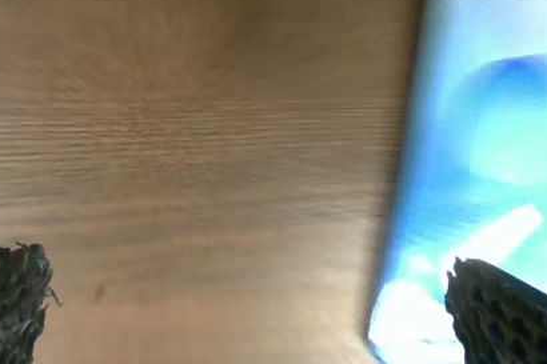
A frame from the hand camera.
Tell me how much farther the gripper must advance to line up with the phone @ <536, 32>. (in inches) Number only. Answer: 3.2
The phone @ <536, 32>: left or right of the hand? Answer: right
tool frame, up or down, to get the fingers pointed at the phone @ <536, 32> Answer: up
